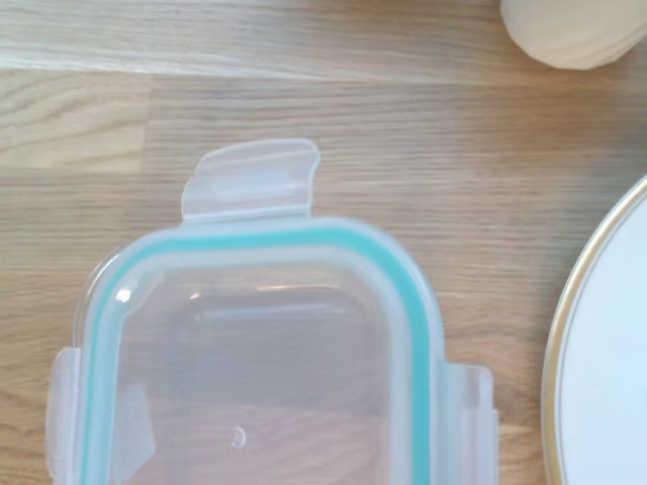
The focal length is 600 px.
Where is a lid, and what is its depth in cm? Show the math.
Location: (259, 346)
Edge pixels: (78, 312), (438, 312)
Size in the image = 438 - 78 = 360 px
Real size: about 16.3 cm
Distance = focal length * real size / size in the image = 600 * 16.3 / 360 = 27.2 cm
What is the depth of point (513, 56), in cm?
29.0
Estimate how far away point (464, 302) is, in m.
0.27
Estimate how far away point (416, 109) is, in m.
0.29
